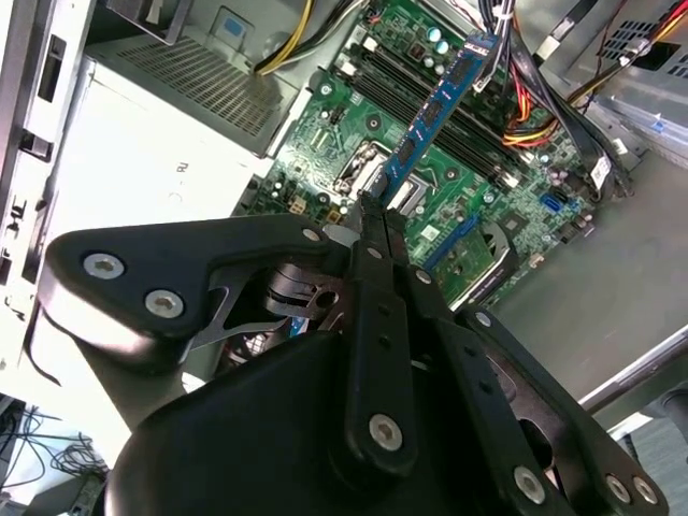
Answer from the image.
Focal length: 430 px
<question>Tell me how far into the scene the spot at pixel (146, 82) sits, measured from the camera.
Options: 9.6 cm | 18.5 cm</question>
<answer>18.5 cm</answer>
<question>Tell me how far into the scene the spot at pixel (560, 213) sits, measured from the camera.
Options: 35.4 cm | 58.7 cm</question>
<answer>35.4 cm</answer>
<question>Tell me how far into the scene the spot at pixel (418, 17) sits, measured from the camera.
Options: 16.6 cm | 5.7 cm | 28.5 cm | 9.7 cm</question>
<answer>28.5 cm</answer>
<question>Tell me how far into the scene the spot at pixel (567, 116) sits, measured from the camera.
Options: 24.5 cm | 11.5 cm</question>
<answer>24.5 cm</answer>
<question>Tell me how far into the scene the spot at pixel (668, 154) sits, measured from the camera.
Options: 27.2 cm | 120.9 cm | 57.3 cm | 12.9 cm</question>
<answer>27.2 cm</answer>
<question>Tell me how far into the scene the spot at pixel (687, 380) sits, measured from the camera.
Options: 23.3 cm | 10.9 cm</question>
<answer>23.3 cm</answer>
